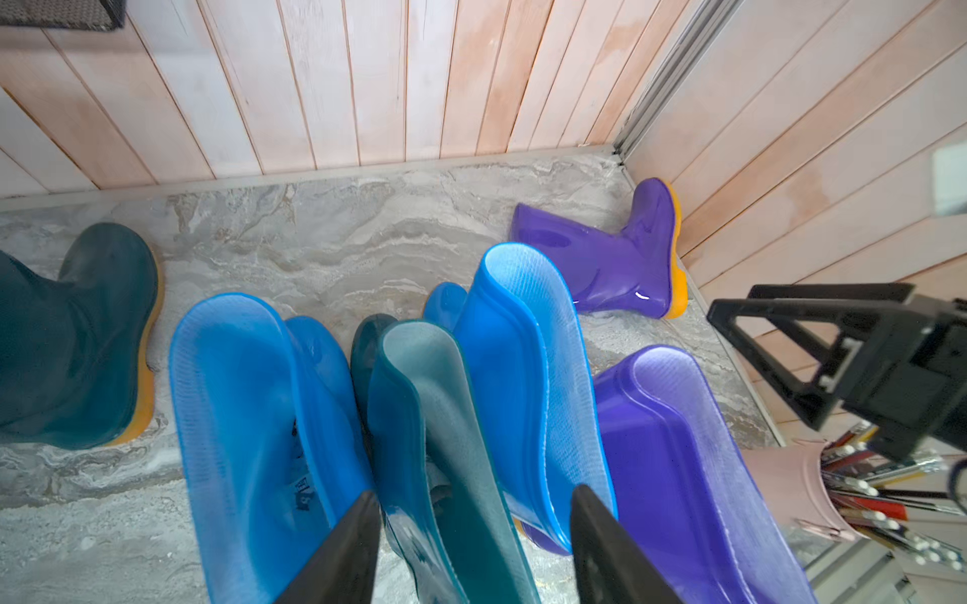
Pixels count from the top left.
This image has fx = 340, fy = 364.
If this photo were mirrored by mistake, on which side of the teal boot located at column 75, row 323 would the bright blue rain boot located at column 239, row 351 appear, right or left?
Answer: left
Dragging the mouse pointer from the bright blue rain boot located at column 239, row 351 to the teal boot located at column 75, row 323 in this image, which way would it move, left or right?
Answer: left
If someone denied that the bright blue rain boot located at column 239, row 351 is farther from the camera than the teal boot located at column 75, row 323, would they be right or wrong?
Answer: right
